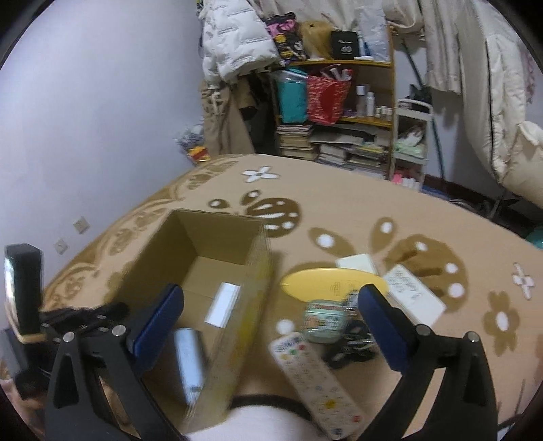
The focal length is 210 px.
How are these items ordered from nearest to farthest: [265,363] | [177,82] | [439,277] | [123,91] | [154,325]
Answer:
1. [154,325]
2. [265,363]
3. [439,277]
4. [123,91]
5. [177,82]

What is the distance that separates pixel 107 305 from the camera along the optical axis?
6.85 inches

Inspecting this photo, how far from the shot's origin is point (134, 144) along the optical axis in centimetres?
103.4

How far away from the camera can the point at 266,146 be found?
1361mm

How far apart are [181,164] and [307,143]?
2.854ft

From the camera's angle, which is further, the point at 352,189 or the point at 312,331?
the point at 352,189

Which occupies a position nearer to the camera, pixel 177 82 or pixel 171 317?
pixel 171 317

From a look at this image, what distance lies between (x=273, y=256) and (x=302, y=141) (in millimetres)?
1000

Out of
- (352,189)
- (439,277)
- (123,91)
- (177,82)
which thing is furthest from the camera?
(177,82)

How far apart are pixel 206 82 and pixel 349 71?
0.819m

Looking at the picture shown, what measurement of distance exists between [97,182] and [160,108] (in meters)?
0.621

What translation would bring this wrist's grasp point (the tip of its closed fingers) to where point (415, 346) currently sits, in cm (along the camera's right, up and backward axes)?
(5.4, -1.0, 7.4)

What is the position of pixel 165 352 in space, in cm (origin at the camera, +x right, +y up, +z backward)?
(-14.8, -17.9, -22.7)

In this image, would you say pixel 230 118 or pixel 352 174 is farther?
pixel 230 118

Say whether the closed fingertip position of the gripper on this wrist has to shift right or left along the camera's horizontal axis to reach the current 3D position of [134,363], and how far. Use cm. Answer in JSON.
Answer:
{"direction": "left", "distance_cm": 5.1}

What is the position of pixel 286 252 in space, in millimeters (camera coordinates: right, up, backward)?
(27, -44, -340)

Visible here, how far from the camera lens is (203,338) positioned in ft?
0.797

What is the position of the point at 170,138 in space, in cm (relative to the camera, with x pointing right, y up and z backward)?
(-66.9, 59.0, -121.2)

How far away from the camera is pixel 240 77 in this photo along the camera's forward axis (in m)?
1.017

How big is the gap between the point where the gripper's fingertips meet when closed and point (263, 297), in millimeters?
154

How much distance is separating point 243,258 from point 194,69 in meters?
1.496

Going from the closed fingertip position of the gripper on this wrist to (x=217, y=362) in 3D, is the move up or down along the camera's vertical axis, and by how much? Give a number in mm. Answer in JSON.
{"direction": "down", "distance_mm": 79}

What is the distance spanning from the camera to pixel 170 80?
40.47 inches

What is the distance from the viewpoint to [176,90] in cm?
109.3

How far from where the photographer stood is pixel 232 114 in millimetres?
1140

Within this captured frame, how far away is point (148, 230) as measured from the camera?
0.445 meters

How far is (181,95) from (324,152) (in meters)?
1.037
